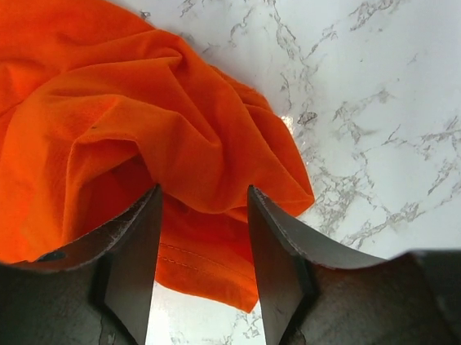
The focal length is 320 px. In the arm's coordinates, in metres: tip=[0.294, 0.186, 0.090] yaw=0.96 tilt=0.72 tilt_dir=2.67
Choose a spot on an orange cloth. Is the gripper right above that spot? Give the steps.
Orange cloth: pixel (82, 106)
Spot straight below the gripper: (207, 185)
Offset right in the picture ≈ -0.059 m
Offset up in the picture ≈ 0.041 m
Picture right, in the arm's axes = (cos(yaw), sin(yaw)) = (cos(0.96), sin(0.96)) = (0.574, 0.819)
Picture up, in the arm's axes = (-sin(yaw), cos(yaw)) = (-0.819, 0.574)
Move = offset right × picture right + offset up × picture up = -0.059 × (0.574, 0.819) + 0.041 × (-0.819, 0.574) = (-0.067, -0.025) m
Goal = tip + move = (0.294, 0.186) + (-0.067, -0.025) = (0.227, 0.161) m
Distance to move = √((-0.067)² + (-0.025)²) = 0.072 m
Lined up (within 0.02 m)? 0.072 ≥ 0.02, so no
